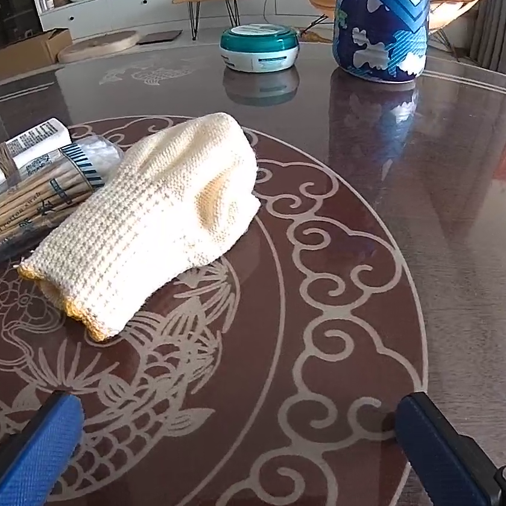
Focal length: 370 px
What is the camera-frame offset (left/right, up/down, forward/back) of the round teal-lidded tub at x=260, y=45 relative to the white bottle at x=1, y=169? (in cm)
17.5 centimeters to the right, then 13.0 centimeters up, then 7.0 centimeters forward.
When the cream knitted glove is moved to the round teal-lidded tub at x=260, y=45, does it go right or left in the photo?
Right.
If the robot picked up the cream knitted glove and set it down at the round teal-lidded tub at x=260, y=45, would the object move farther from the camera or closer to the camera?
Farther.
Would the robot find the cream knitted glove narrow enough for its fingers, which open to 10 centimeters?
Yes.
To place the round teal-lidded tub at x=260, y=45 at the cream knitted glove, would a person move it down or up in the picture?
Down.
